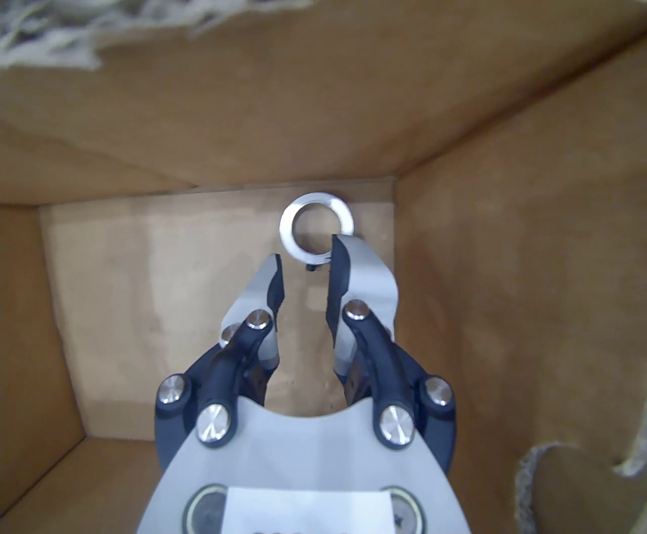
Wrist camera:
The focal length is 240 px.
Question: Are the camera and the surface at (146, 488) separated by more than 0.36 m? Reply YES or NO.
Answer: NO

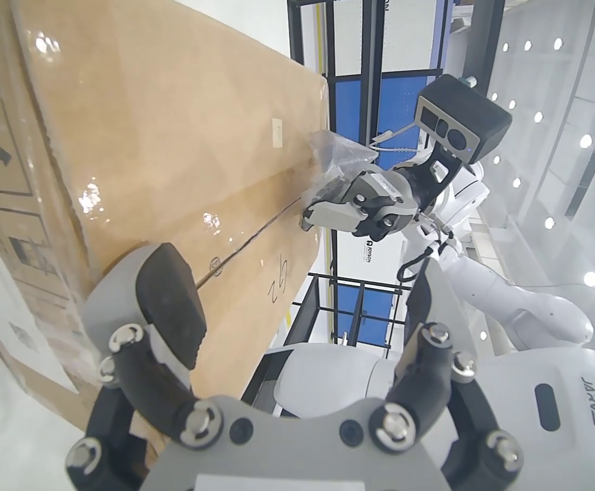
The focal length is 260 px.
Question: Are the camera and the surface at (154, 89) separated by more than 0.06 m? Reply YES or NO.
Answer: YES

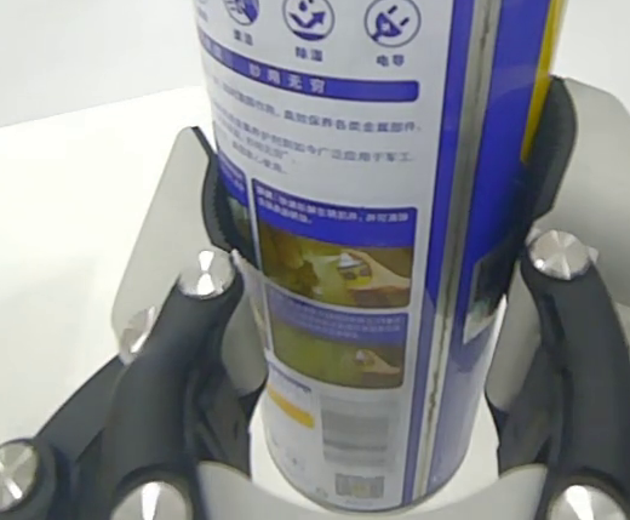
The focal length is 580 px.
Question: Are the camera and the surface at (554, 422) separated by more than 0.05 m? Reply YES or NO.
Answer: YES

